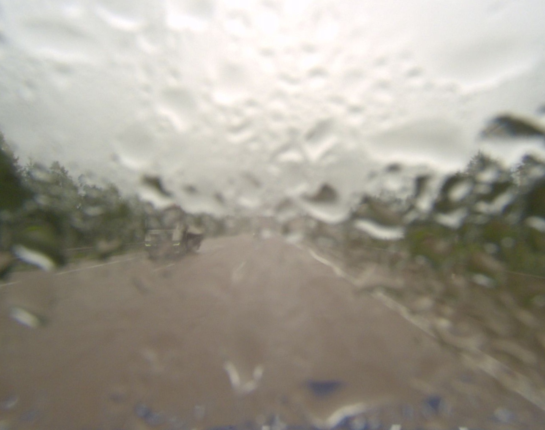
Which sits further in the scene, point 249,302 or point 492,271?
point 249,302

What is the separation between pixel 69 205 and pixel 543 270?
51775mm

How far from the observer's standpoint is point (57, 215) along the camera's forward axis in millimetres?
47232

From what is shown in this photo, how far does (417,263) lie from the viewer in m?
9.18

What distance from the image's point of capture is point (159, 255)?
88.9 ft

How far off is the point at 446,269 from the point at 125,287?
919cm

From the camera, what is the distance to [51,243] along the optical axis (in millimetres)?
43211

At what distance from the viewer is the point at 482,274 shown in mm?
6936

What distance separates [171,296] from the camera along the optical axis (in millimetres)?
9800

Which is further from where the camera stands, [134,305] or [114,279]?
[114,279]

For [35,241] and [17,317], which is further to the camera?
[35,241]

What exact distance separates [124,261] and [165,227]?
336 centimetres

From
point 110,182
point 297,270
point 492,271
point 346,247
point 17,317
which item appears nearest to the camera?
point 492,271

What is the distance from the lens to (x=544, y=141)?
7501cm

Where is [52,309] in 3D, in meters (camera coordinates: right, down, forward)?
(-5.10, 2.19, 8.67)

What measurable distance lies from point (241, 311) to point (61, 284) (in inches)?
335

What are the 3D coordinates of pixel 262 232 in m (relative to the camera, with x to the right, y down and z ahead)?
(-2.25, 3.75, 77.53)

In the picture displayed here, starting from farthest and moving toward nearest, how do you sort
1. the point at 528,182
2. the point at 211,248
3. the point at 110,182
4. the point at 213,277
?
the point at 528,182, the point at 110,182, the point at 211,248, the point at 213,277

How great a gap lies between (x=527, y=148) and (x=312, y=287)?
83792mm

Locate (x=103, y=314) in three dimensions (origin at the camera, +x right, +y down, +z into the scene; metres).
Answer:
(-3.57, 2.11, 7.92)

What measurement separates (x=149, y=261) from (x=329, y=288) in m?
13.8

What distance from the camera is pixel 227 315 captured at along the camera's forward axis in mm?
7421

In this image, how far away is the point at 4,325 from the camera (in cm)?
713
